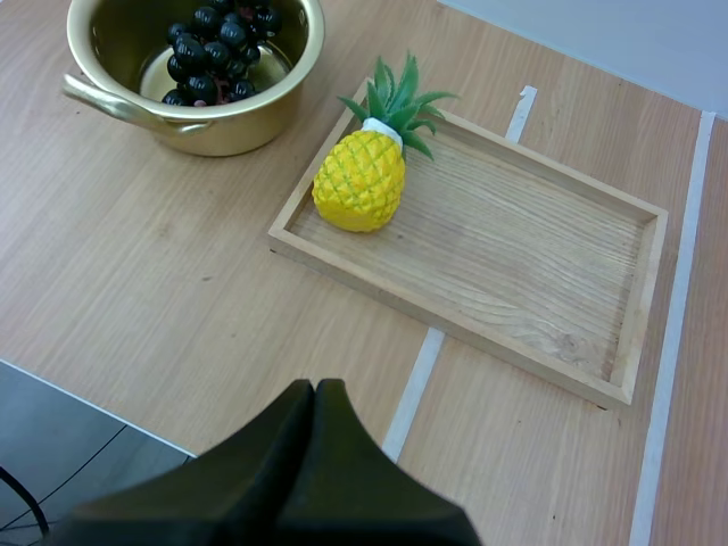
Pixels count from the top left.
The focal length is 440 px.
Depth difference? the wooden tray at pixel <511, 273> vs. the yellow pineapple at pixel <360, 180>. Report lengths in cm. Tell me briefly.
5.3 centimeters more distance.

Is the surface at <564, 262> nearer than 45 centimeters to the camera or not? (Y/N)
Y

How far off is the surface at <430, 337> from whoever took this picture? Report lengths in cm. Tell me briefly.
Approximately 30.8 centimeters.

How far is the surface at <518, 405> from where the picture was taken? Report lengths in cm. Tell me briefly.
Looks like 29.8 centimeters.

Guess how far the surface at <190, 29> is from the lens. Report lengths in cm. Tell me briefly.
Its depth is about 33.1 centimeters.

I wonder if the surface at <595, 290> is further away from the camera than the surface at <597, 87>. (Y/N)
N

